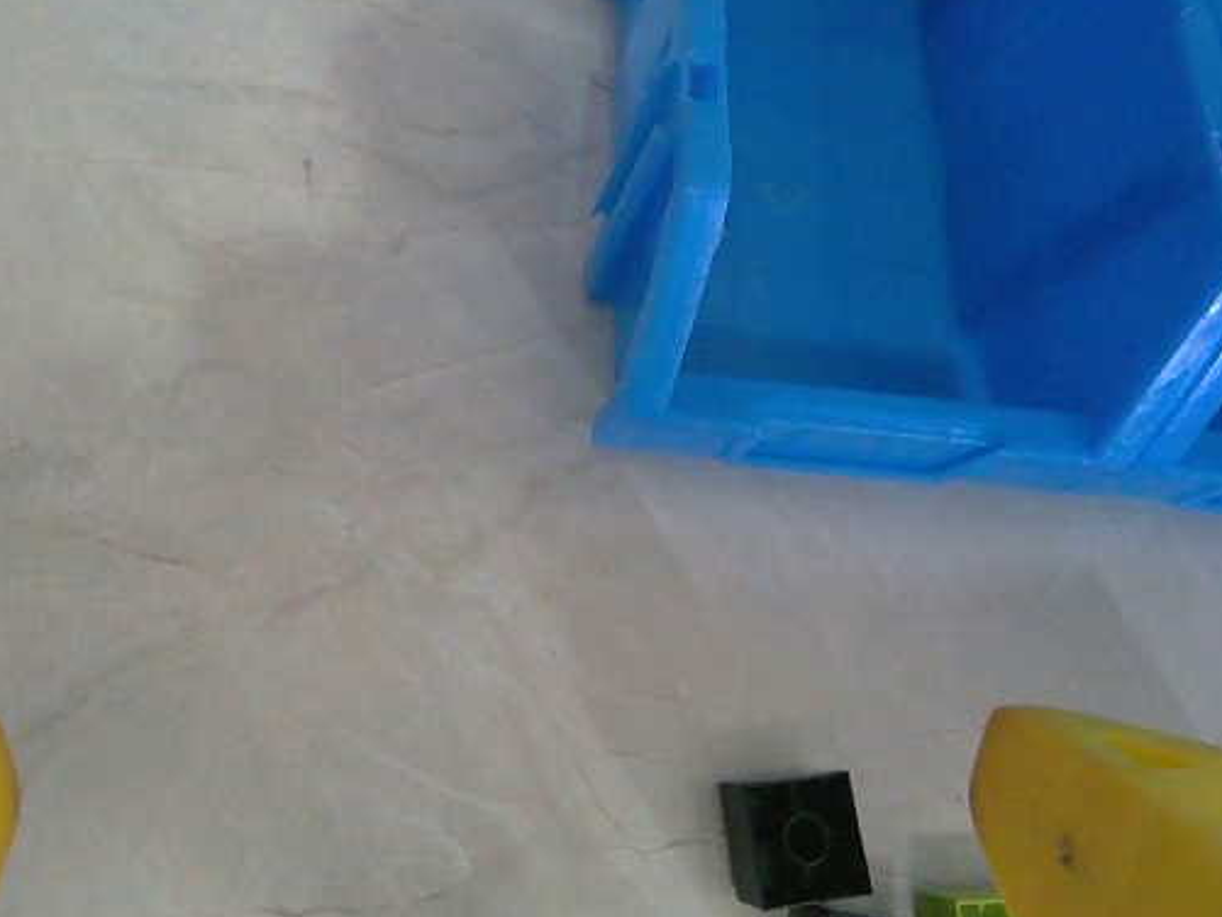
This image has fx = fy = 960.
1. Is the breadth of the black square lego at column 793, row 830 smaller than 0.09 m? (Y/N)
Y
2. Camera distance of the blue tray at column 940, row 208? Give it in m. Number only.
0.360
